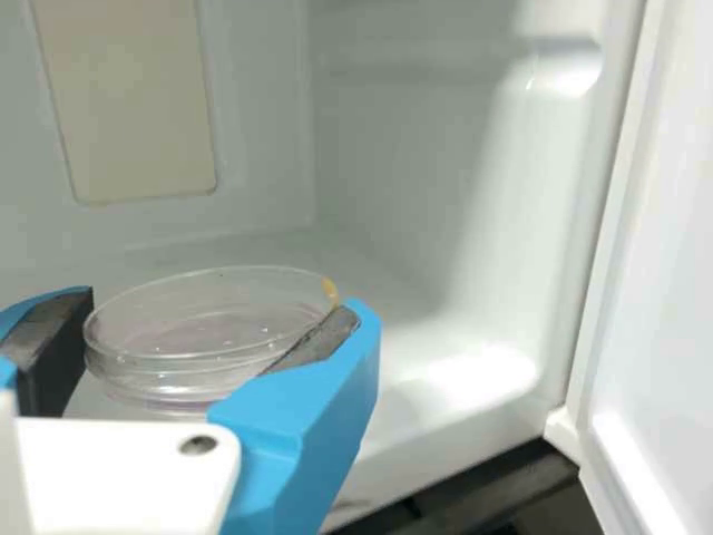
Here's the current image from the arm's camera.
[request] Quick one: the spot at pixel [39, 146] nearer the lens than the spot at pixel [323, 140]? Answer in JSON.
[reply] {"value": true}
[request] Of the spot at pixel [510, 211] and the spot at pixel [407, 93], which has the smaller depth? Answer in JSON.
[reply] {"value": "spot at pixel [510, 211]"}
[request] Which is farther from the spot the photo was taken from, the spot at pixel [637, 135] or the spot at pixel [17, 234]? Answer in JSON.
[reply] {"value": "spot at pixel [17, 234]"}
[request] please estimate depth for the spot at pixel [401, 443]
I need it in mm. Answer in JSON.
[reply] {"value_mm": 203}
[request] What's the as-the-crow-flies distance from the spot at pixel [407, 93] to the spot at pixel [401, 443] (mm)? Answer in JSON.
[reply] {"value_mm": 195}
